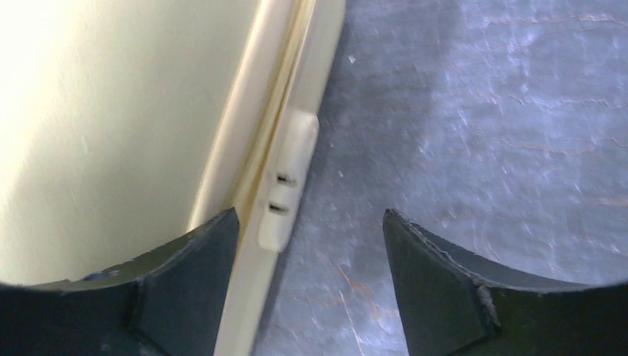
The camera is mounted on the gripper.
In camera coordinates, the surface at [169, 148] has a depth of 12.6 centimetres.
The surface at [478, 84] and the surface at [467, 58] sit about 2.2 centimetres from each other.
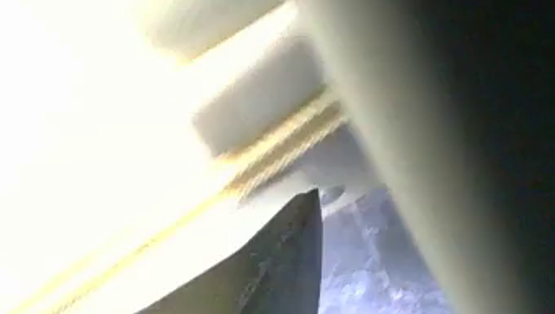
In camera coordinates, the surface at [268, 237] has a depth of 11.6 centimetres.
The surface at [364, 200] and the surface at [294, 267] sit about 12.1 centimetres from each other.
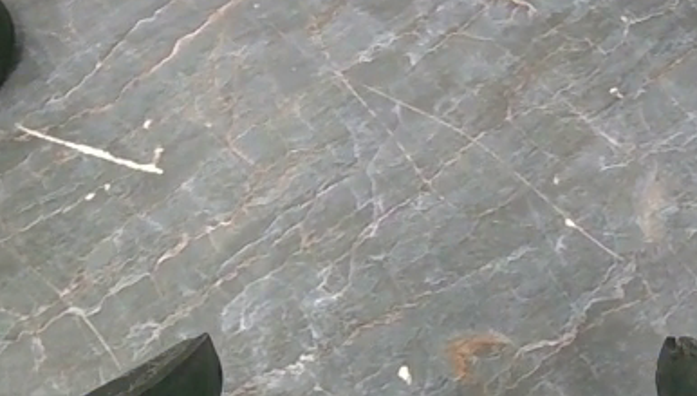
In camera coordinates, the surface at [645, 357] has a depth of 22.4 centimetres.
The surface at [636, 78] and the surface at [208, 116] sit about 15.8 centimetres from each other.
